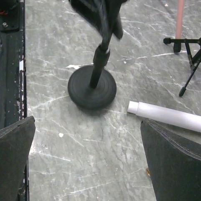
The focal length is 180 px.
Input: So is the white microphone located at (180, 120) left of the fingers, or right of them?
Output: Right.
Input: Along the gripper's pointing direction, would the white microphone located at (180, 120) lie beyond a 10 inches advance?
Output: No.
